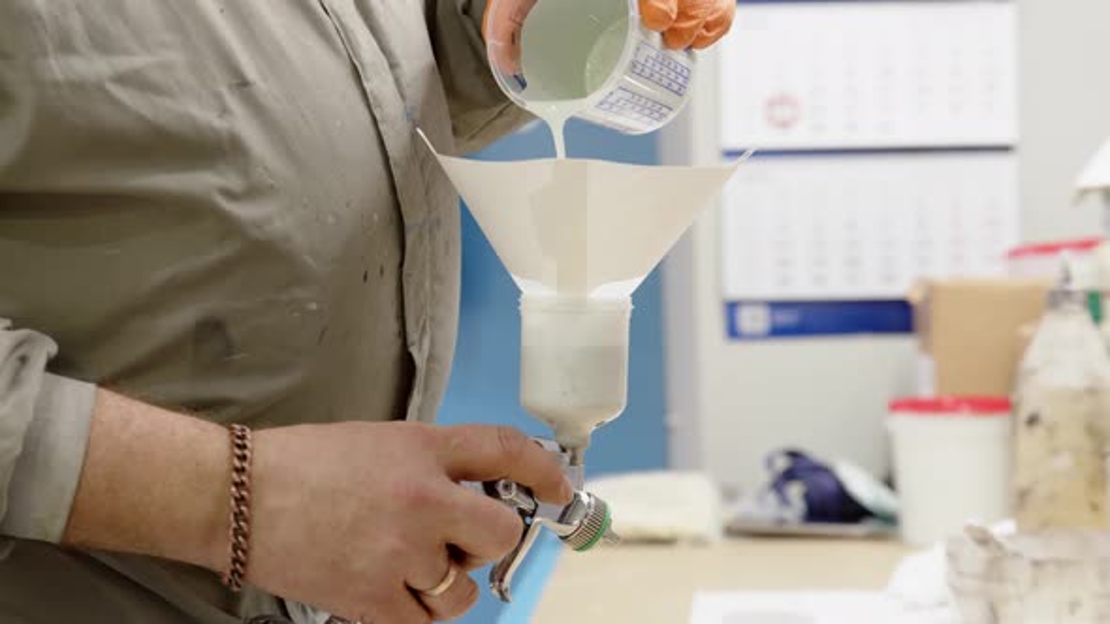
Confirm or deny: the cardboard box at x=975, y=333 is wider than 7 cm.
yes
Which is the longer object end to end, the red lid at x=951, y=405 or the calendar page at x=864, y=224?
the calendar page
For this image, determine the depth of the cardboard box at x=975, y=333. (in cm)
about 192 cm
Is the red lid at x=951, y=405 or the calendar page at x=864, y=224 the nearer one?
the red lid
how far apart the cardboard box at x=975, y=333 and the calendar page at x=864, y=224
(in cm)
about 27 cm
